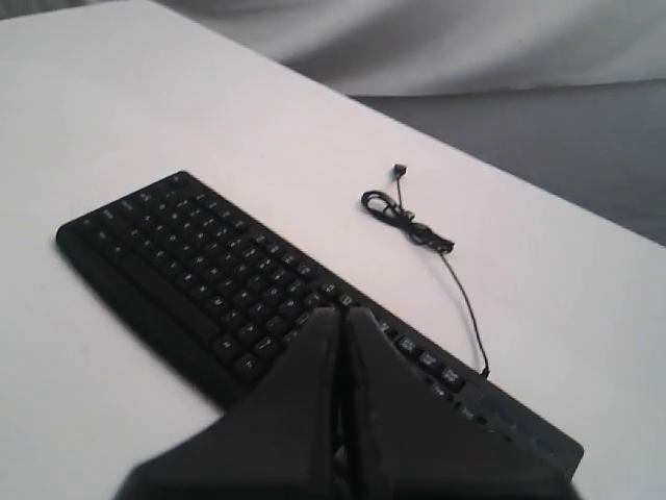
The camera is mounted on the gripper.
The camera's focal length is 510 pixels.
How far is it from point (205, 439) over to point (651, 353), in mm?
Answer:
495mm
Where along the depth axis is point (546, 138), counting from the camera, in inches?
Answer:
34.8in
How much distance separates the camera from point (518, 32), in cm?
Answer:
83.8cm
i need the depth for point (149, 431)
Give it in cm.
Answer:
34.3cm
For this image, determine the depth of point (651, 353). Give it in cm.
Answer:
45.2cm
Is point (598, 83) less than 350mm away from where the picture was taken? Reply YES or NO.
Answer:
NO
